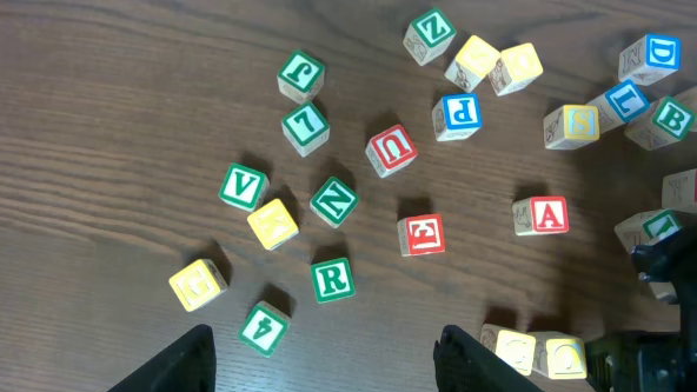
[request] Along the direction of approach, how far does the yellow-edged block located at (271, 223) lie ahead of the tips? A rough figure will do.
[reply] ~195 millimeters
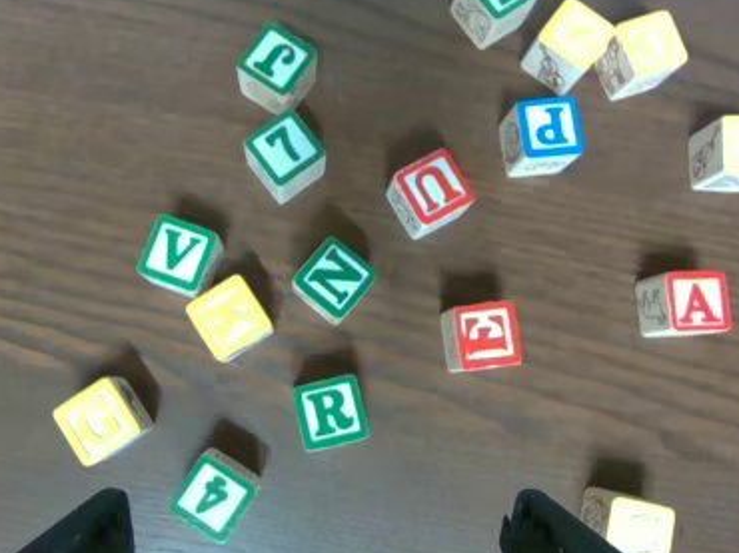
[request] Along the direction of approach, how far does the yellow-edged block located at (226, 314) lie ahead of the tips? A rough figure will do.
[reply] ~195 millimeters
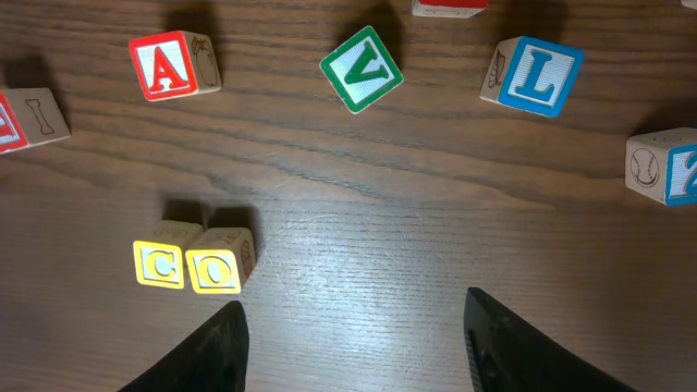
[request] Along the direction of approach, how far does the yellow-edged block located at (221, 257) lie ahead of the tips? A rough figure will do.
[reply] ~97 millimeters
